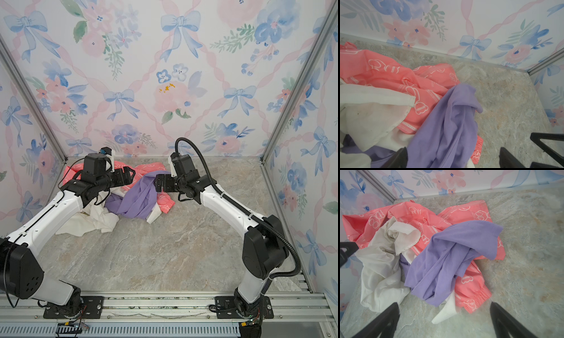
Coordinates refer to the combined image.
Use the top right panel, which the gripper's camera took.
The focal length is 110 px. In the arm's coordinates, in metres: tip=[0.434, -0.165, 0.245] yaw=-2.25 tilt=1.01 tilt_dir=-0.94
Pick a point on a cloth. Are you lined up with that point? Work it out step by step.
Cloth: pixel (447, 123)
Where the gripper would land, going straight down: (423, 153)
Error right in the picture: about 0.039 m
Error up in the picture: about 0.053 m
Picture right, in the arm's axes = (cos(yaw), sin(yaw)) = (cos(-2.25), sin(-2.25)) = (-0.628, -0.778)
Picture up, in the arm's axes = (-sin(yaw), cos(yaw)) = (0.778, -0.628)
Move = error right * picture right + error up * picture up = 0.039 * (-0.628, -0.778) + 0.053 * (0.778, -0.628) = (0.017, -0.064) m
Target = tip + move = (0.434, -0.165) + (0.017, -0.064) = (0.451, -0.229) m
Distance to move = sqrt(0.017^2 + (-0.064)^2) = 0.066 m
Lined up (within 0.02 m)? 0.066 >= 0.02, so no
